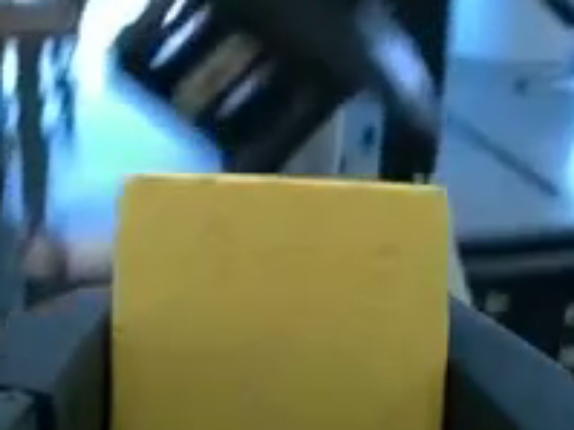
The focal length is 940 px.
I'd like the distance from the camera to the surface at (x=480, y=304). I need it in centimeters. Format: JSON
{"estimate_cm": 81.3}
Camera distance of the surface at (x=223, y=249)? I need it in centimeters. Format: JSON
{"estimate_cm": 8.8}
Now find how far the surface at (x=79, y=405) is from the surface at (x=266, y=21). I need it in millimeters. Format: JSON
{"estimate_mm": 179}
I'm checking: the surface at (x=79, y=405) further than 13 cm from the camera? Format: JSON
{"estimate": false}
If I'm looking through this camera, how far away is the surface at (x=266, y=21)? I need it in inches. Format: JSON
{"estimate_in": 9.6}
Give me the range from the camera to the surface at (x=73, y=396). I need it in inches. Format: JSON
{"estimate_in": 3.1}
